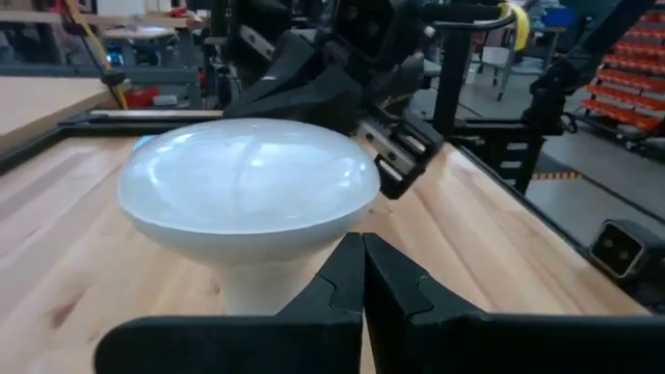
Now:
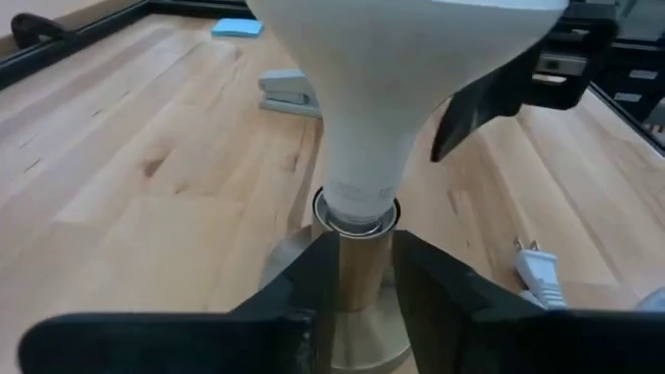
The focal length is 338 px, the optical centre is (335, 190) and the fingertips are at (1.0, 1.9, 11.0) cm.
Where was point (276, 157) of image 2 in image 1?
[200, 281]
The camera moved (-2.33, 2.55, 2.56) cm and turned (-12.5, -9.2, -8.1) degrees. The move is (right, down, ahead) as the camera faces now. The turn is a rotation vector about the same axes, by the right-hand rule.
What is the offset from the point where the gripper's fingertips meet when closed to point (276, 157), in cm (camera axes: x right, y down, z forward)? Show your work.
Same point in image 1: (200, 281)
Lens distortion: small
With the camera's turn undone = (200, 281) rotated by (12.5, 9.2, 8.1) degrees = (257, 188)
Disparity in y = 188 - 157 = 31 px
Pixels from centre = 188 - 190 = -2 px
Depth = (focal length * move down - pixels from centre * move ahead) / disparity = (338 * 2.55 - (-2) * 2.56) / 31 = (861.9 - (-5.12)) / 31 = 867.02 / 31 = 28.0 cm
Right of the camera = (x - centre x) * depth / focal length = (276 - 335) * 28.0 / 338 = -4.9 cm
Down from the camera = (y - centre y) * depth / focal length = (157 - 190) * 28.0 / 338 = -2.7 cm
From the fingertips = (right, down, depth) - fingertips = (-4.9, -2.7, 28.0) - (1.0, 1.9, 11.0) = (-5.9, -4.6, 17.0) cm
Between the fingers? no
